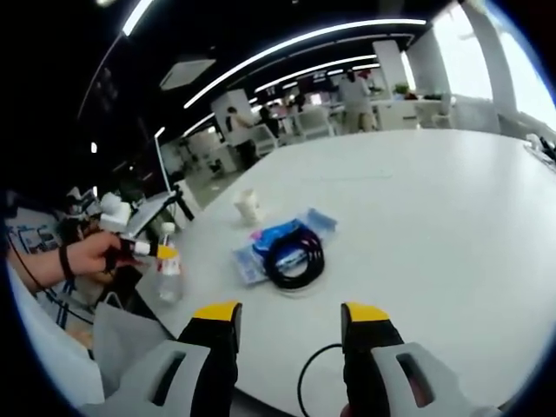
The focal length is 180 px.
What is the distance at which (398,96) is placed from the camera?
2.366m

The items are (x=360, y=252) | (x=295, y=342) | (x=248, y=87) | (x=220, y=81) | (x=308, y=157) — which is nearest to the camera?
(x=295, y=342)

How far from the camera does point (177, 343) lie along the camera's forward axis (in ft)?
0.165

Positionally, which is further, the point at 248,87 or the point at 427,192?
the point at 248,87

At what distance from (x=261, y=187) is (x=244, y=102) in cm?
469.9

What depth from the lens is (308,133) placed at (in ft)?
8.589

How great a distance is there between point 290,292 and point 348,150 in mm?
677

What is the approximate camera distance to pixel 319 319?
231 mm

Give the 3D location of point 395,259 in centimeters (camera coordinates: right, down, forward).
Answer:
(17.9, 7.0, 26.0)

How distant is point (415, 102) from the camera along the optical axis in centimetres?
206.4

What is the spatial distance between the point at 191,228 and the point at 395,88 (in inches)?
152.54

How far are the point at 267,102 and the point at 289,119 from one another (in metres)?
0.592

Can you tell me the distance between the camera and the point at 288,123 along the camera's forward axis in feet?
11.168

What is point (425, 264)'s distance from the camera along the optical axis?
0.743 feet

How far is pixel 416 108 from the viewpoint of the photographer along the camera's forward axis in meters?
2.159

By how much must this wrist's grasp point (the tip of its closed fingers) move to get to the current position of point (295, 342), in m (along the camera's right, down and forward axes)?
(0.001, 0.118, 0.083)

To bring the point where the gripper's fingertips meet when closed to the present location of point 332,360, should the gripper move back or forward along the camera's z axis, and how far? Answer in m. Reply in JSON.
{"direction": "forward", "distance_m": 0.046}

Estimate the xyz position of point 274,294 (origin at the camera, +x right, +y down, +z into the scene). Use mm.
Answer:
(-20, 132, 295)

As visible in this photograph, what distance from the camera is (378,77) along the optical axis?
3340 mm

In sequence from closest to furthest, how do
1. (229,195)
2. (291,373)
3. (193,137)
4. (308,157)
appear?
1. (291,373)
2. (229,195)
3. (308,157)
4. (193,137)

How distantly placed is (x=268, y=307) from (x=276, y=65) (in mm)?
5121

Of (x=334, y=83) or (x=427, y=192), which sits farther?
(x=334, y=83)

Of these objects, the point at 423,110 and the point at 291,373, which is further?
the point at 423,110

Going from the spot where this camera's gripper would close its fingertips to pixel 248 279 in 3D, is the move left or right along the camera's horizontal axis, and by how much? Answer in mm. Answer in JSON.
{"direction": "left", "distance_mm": 82}

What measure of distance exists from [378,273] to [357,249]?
0.213 feet

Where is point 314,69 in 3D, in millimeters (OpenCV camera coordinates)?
(672, -3672, 3434)

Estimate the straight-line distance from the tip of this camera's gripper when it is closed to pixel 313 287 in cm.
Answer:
16.8
